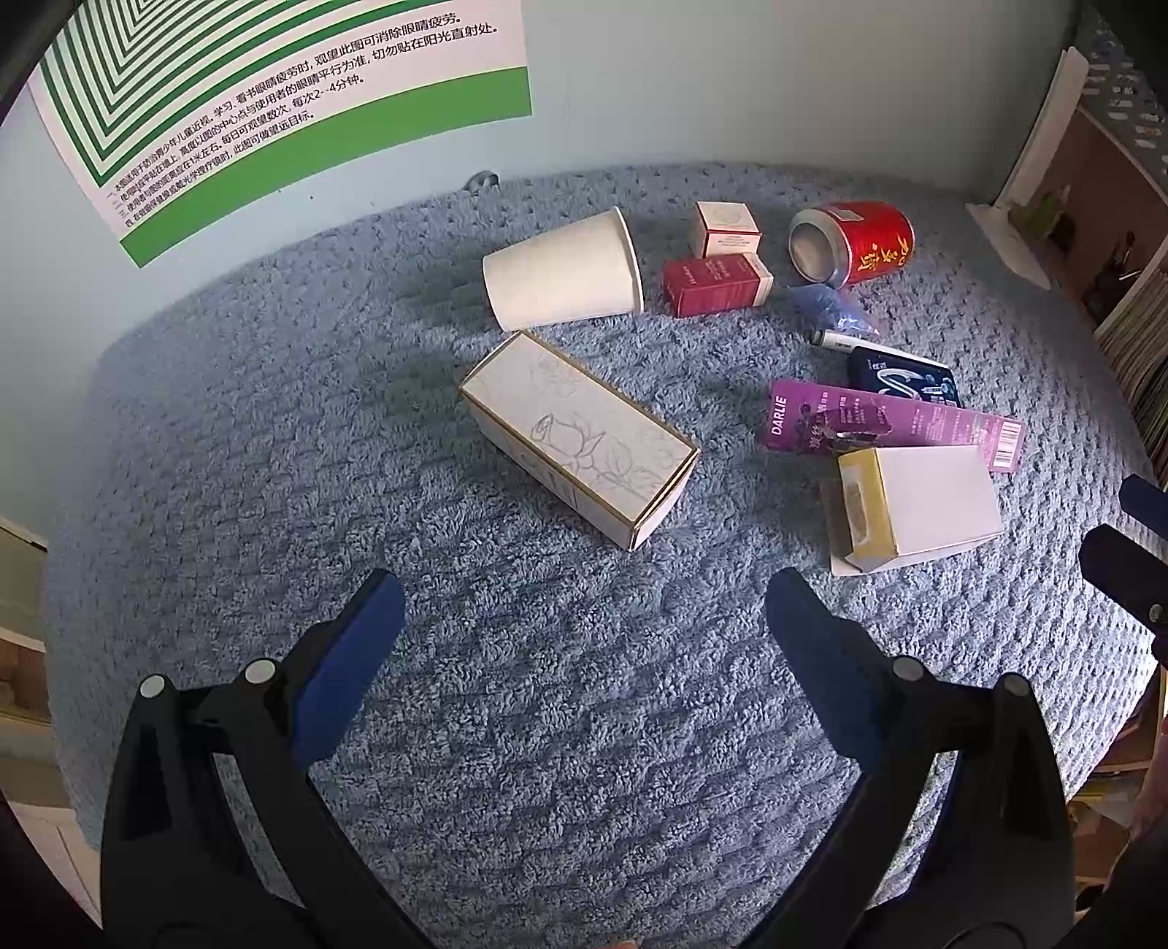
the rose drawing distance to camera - 200 millimetres
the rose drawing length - 61 millimetres
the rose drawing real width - 23 millimetres
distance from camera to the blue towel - 197 millimetres
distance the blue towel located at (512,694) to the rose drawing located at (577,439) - 129 millimetres
